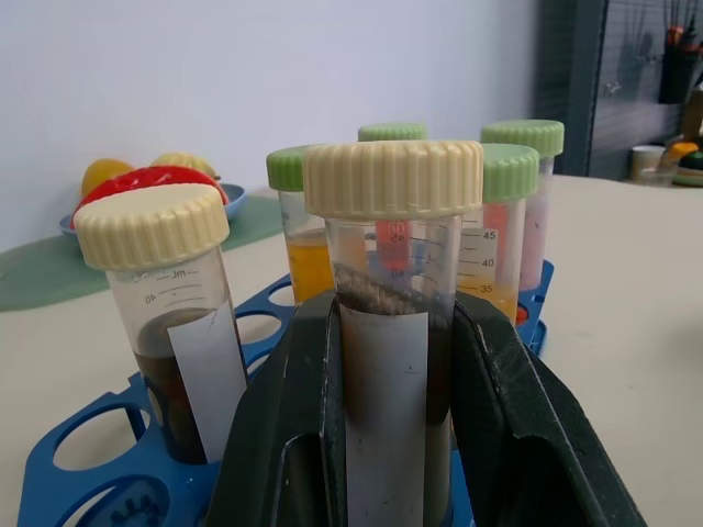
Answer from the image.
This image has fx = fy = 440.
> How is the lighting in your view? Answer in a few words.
Soft, even indoor light
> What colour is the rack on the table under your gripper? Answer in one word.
Blue
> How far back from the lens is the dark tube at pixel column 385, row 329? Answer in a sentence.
Relative to the camera, the dark tube at pixel column 385, row 329 sits at a depth of 7.7 centimetres.
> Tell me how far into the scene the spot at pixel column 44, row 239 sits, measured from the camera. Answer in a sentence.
From the viewpoint of this photo, the spot at pixel column 44, row 239 is 49.6 centimetres away.
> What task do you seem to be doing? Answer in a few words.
Handling a capped tube at a rack
